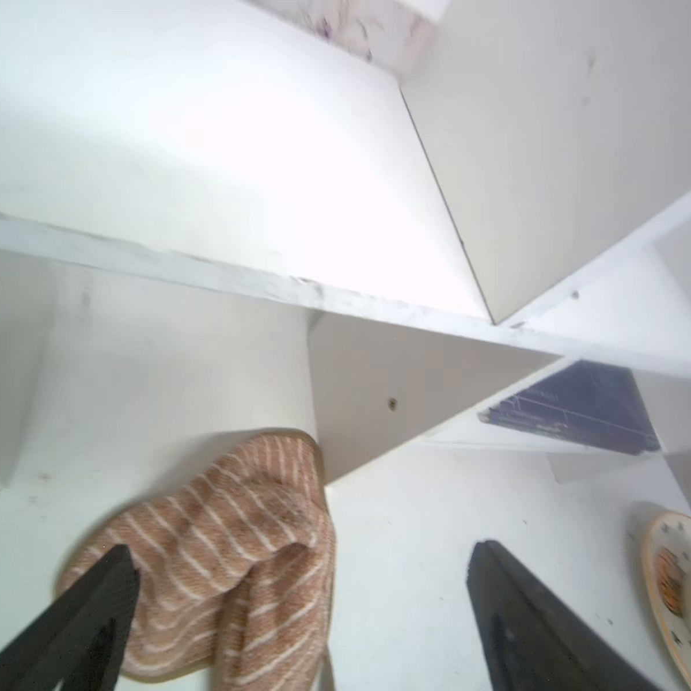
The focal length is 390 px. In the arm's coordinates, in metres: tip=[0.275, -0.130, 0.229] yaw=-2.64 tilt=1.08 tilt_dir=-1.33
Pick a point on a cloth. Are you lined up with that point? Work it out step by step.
Cloth: pixel (239, 568)
Spot straight below the gripper: (177, 580)
Offset right in the picture: about 0.034 m
Offset up in the picture: about 0.005 m
Picture right, in the arm's axes = (cos(yaw), sin(yaw)) = (cos(-2.64), sin(-2.64)) = (-0.877, -0.481)
Picture up, in the arm's axes = (-sin(yaw), cos(yaw)) = (0.481, -0.877)
Move = offset right * picture right + offset up * picture up = 0.034 * (-0.877, -0.481) + 0.005 * (0.481, -0.877) = (-0.027, -0.021) m
Target = tip + move = (0.275, -0.130) + (-0.027, -0.021) = (0.248, -0.151) m
Length of the move = sqrt((-0.027)^2 + (-0.021)^2) = 0.034 m
Lined up (within 0.02 m)? 0.034 >= 0.02, so no
